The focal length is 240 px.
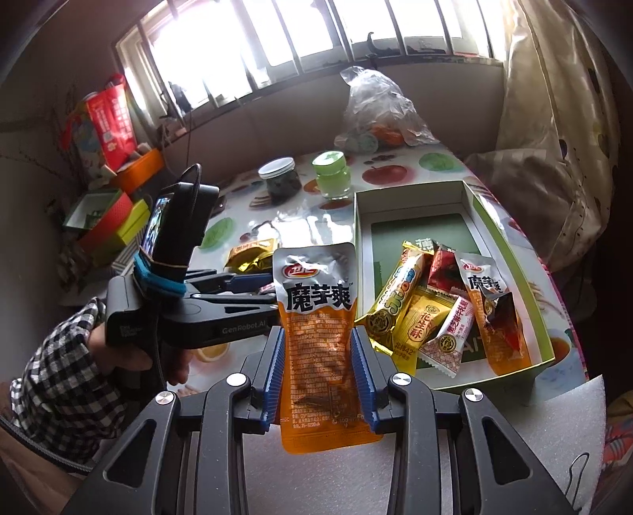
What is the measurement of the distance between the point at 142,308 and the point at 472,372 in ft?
0.740

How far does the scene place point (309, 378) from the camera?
11.1 centimetres

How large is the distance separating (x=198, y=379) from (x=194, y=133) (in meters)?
0.718

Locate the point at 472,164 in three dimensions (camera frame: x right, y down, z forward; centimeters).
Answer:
(42.5, -28.5, 51.3)

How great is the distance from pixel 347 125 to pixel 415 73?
0.854 feet

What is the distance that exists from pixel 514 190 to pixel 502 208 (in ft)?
0.939

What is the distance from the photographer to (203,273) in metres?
0.233

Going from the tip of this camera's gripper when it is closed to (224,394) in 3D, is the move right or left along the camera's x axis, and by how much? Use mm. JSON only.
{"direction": "left", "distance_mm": 31}

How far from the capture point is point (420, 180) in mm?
348

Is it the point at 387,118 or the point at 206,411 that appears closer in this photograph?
the point at 206,411

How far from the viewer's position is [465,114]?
1.528ft

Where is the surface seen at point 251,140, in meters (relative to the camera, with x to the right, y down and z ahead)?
(-0.188, -0.374, 0.619)

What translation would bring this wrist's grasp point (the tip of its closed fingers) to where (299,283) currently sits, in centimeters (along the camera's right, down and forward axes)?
(-1.0, -2.9, 1.0)

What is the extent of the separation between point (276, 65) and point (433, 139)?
47.3 centimetres

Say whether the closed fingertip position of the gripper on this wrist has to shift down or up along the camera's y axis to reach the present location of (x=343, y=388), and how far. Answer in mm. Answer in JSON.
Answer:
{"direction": "down", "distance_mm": 22}

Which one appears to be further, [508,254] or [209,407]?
[508,254]

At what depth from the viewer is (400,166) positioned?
40.0 cm

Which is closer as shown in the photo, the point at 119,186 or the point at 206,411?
the point at 206,411

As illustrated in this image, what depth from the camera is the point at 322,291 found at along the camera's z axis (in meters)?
0.137

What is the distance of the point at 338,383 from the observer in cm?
11.0

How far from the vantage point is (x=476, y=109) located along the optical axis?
446 mm

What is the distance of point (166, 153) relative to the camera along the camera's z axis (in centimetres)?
64.3

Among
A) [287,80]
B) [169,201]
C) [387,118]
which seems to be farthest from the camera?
[287,80]

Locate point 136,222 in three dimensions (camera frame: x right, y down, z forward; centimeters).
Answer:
(-50.7, -13.4, 54.4)

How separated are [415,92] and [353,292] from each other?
619mm

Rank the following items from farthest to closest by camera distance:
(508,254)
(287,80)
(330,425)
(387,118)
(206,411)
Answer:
(287,80)
(387,118)
(508,254)
(330,425)
(206,411)

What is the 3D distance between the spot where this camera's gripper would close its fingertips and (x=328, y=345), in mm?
11
